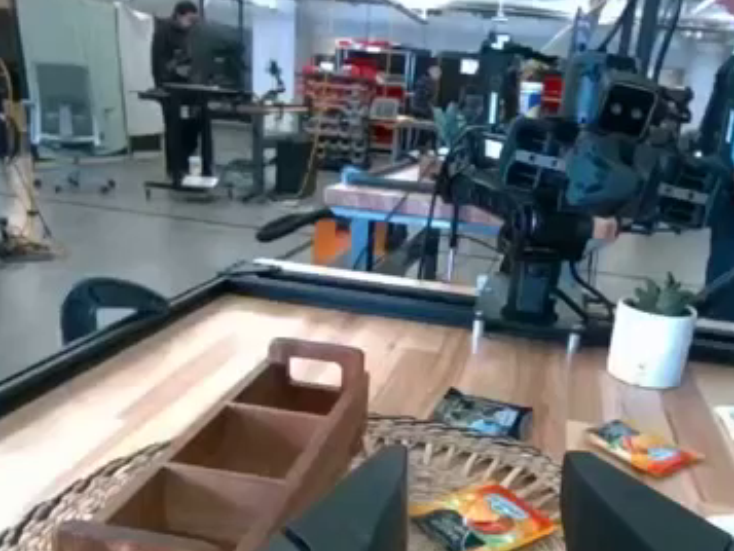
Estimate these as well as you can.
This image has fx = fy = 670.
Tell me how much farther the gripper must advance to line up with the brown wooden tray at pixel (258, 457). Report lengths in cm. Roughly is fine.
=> 27 cm from the fingertips.
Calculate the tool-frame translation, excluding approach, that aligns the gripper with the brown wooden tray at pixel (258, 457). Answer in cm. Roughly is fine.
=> The gripper should go 12 cm to the left and 14 cm down.
